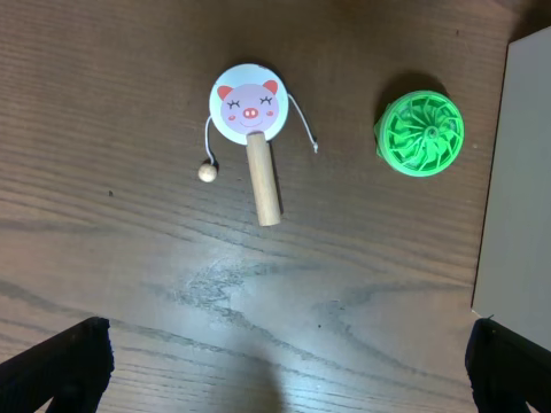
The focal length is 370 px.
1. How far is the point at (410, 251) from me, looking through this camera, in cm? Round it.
26 cm
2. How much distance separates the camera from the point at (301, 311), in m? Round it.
0.27 m
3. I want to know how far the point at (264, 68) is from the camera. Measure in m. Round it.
0.24 m
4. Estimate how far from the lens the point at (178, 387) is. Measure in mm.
276 mm
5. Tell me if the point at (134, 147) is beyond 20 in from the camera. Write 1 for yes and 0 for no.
0
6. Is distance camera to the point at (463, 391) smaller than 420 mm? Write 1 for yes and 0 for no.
1
